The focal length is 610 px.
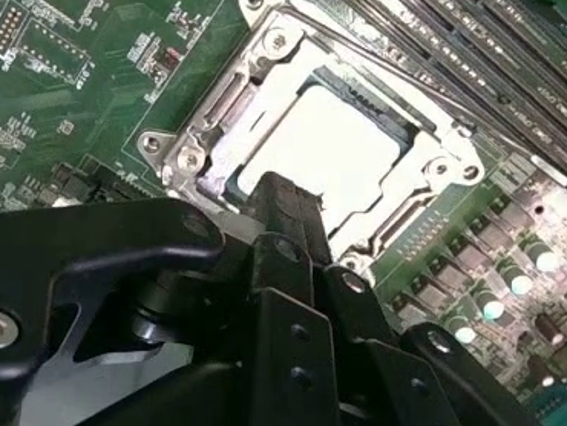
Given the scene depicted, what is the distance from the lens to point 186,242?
10.5cm

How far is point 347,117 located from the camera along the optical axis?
196mm

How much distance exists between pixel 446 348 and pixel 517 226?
0.391 ft

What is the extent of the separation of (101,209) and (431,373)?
6.1cm

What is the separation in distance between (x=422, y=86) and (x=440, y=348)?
109 millimetres

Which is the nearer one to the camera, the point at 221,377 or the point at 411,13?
the point at 221,377

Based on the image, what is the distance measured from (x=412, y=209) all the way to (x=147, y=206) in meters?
0.128

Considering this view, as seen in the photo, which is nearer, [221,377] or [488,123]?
[221,377]

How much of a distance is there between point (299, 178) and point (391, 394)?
122 millimetres

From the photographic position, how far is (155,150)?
203 millimetres

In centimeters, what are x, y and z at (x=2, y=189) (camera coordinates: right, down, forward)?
(-9.7, -0.8, 20.4)

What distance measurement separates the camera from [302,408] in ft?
0.251

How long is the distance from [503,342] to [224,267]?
0.179 meters

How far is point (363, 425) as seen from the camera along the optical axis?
89mm

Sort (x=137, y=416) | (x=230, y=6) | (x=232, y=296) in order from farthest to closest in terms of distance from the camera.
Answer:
(x=230, y=6)
(x=232, y=296)
(x=137, y=416)

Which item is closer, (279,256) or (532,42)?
(279,256)

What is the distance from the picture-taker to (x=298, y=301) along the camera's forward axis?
0.333ft

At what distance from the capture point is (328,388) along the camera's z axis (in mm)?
83

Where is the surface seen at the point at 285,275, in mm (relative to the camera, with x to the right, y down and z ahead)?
(0, 12, 114)

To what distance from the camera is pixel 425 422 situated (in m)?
0.085

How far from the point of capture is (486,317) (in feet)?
0.777

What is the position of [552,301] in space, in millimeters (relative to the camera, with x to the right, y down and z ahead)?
(107, 35, 247)

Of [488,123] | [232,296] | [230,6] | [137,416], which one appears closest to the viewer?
[137,416]
